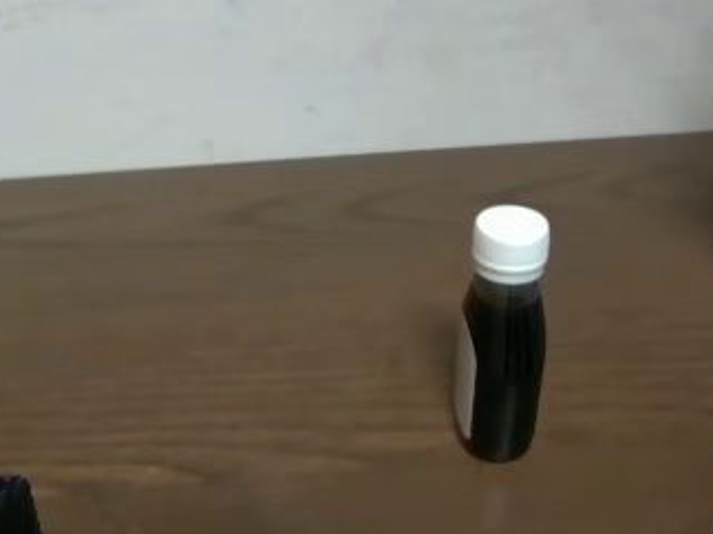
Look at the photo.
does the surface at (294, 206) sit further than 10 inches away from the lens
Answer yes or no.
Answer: Yes
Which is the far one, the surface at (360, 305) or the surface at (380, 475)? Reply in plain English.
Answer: Depth comparison of the surface at (360, 305) and the surface at (380, 475): the farther is the surface at (360, 305).
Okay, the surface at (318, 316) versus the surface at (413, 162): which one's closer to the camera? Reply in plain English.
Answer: Out of the surface at (318, 316) and the surface at (413, 162), closest to the camera is the surface at (318, 316).
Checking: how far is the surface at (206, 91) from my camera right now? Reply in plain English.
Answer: The surface at (206, 91) appears at a camera distance of 22.7 inches.
